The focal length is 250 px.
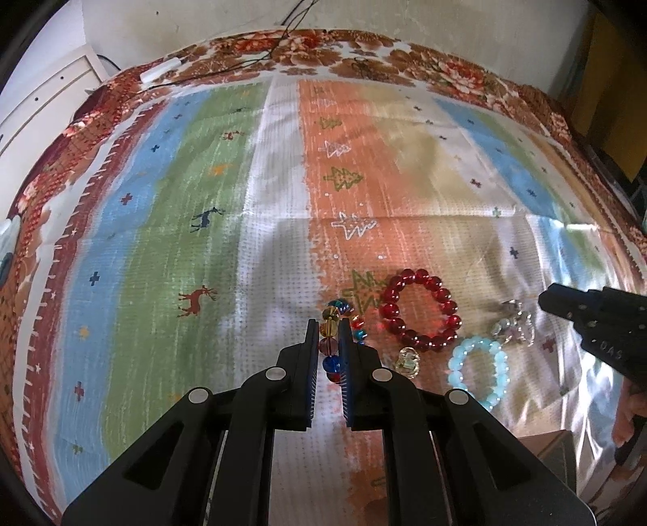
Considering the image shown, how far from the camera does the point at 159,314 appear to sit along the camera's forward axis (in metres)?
0.170

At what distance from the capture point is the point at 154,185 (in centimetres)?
24.5

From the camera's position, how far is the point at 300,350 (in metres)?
0.092

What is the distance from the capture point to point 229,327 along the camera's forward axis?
17.3cm

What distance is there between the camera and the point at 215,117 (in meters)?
0.332

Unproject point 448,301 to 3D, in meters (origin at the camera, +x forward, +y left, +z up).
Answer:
(0.198, -0.105, -0.030)

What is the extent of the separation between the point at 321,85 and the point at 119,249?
0.471 metres

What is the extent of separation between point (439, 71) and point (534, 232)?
67.5 cm

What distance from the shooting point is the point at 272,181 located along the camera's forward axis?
0.846 ft

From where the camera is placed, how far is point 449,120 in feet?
1.320

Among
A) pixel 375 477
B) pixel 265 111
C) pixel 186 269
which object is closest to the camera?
pixel 375 477

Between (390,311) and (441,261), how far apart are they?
0.081 m

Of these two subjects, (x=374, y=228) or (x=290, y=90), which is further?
(x=290, y=90)

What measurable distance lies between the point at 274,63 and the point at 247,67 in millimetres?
73

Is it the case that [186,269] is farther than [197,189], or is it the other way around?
[197,189]

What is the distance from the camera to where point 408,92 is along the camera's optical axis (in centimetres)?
46.4

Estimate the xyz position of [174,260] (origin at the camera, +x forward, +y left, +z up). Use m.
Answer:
(0.196, 0.140, 0.006)

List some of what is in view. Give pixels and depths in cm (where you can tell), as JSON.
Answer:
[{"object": "pale blue bead bracelet", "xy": [479, 370]}, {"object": "dark red round-bead bracelet", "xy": [419, 313]}, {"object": "small gold-toned charm", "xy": [408, 362], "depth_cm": 17.3}, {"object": "multicoloured glass-bead bracelet", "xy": [333, 344]}]
